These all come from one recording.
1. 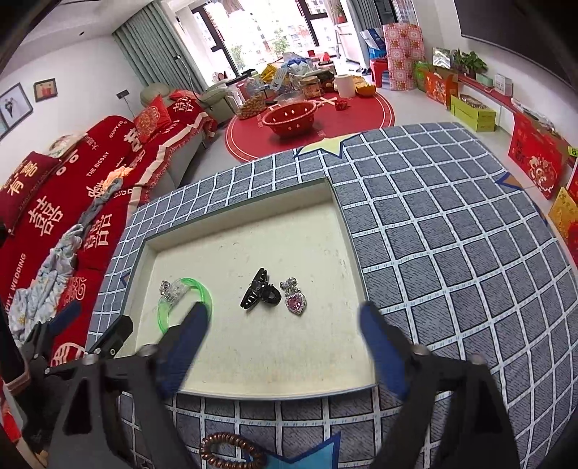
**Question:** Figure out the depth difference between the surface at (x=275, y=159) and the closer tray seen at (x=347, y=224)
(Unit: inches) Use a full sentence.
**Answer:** The surface at (x=275, y=159) is more remote from the camera than the tray seen at (x=347, y=224) by 6.7 inches.

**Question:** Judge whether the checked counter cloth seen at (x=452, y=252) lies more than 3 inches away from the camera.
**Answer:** yes

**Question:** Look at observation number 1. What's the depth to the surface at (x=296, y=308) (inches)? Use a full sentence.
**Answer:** The distance from the camera to the surface at (x=296, y=308) comes out to 7.5 inches.

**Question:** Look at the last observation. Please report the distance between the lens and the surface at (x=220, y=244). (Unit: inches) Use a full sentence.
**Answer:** The surface at (x=220, y=244) lies at roughly 11.0 inches from the camera.

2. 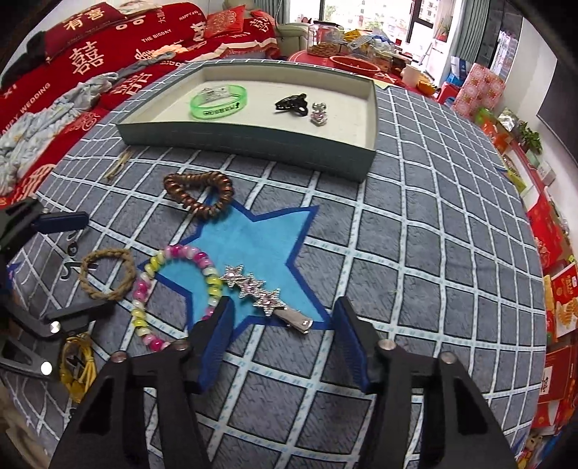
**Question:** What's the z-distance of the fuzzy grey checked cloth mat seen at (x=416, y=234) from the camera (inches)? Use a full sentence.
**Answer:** The scene depth at the fuzzy grey checked cloth mat seen at (x=416, y=234) is 6.0 inches.

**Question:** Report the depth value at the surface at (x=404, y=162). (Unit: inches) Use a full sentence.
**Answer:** The range from the camera to the surface at (x=404, y=162) is 7.7 inches.

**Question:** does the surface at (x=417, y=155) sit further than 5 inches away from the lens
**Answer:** yes

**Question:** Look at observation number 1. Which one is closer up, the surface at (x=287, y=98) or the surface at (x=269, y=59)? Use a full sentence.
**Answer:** Between the surface at (x=287, y=98) and the surface at (x=269, y=59), the lens is nearest to the surface at (x=287, y=98).

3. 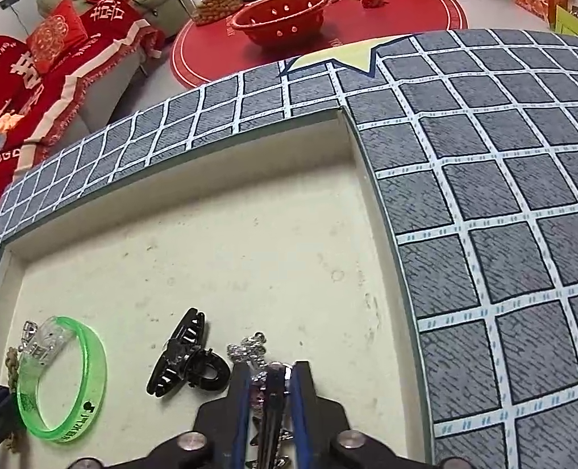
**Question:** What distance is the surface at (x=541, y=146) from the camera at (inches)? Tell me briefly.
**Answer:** The surface at (x=541, y=146) is at a depth of 6.5 inches.

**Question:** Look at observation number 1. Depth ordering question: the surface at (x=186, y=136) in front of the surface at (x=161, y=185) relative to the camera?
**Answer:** no

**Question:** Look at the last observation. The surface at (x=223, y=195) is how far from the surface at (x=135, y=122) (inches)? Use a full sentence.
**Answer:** The straight-line distance between the surface at (x=135, y=122) and the surface at (x=223, y=195) is 7.4 inches.

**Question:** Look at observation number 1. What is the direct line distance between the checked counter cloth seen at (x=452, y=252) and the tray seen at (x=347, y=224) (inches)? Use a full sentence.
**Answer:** The checked counter cloth seen at (x=452, y=252) and the tray seen at (x=347, y=224) are 4.5 inches apart.

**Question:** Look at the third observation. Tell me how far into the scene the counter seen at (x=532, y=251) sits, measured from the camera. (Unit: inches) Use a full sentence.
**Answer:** The counter seen at (x=532, y=251) appears at a camera distance of 5.3 inches.

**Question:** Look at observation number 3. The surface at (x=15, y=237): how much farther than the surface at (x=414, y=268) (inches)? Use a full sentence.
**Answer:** How much farther the surface at (x=15, y=237) is than the surface at (x=414, y=268) from the camera: 3.1 inches.

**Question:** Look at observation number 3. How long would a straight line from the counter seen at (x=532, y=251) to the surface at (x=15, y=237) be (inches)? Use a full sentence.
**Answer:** The actual distance between the counter seen at (x=532, y=251) and the surface at (x=15, y=237) is close to 13.8 inches.

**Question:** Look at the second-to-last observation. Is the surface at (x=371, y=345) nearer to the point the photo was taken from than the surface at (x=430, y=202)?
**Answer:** yes

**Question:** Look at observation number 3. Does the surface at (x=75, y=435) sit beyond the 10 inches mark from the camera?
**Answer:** no

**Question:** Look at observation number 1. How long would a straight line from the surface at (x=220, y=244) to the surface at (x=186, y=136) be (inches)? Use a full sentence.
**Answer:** The distance separating the surface at (x=220, y=244) and the surface at (x=186, y=136) is roughly 64.9 inches.

